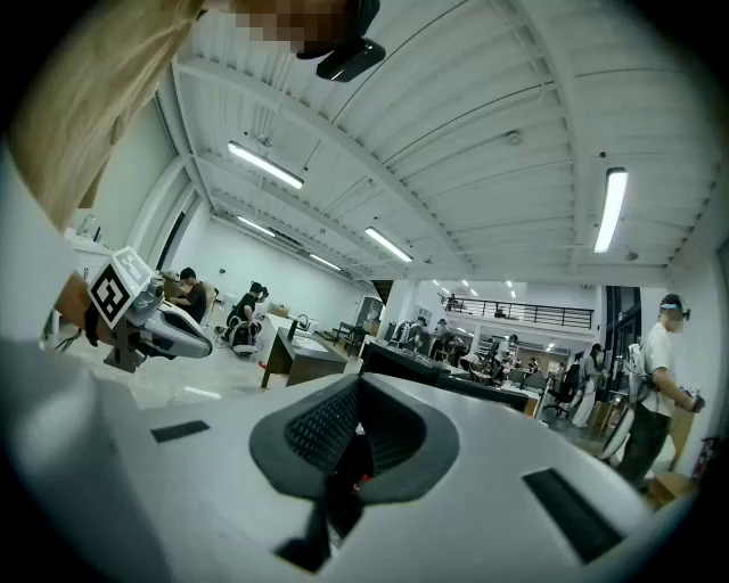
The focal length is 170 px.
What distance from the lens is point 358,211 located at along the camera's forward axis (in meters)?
3.244

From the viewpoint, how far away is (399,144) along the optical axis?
5.453 ft

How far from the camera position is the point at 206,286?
2995 mm

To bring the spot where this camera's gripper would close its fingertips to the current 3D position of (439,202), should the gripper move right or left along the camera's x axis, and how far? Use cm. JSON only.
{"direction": "right", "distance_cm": 113.5}

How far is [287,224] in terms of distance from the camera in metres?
4.640

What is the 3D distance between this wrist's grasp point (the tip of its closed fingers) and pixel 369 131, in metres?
2.461

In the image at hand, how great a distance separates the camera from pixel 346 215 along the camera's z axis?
3.522 meters

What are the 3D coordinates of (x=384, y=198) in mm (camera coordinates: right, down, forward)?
(346, -1525, 2663)

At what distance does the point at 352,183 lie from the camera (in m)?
2.537

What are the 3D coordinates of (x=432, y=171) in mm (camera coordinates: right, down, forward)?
(869, -1505, 1844)

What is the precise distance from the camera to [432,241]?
3.323 meters

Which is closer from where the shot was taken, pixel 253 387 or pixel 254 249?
pixel 253 387

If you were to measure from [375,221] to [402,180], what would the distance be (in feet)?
4.164

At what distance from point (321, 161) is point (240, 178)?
5.755 feet

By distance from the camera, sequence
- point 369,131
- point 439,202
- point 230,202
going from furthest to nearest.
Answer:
point 230,202 > point 439,202 > point 369,131

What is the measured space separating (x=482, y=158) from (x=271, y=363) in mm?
3343

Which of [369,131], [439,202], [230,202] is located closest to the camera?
[369,131]

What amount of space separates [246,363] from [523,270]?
16.375ft

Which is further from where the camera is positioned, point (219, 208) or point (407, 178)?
point (219, 208)

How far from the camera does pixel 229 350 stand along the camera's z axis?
7.268 feet

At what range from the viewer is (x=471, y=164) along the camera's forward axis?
149.4 centimetres

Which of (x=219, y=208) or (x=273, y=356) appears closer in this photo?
(x=273, y=356)

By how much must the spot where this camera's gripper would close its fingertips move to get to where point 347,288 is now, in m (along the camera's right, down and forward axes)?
(-0.478, -0.094, 5.169)

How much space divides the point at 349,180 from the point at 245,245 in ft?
13.204

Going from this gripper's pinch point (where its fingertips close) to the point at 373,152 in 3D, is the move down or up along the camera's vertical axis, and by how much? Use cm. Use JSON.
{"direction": "up", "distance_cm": 186.5}

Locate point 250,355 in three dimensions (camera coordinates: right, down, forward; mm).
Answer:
(-1834, 1065, 2388)

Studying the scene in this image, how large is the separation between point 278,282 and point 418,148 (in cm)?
482.9
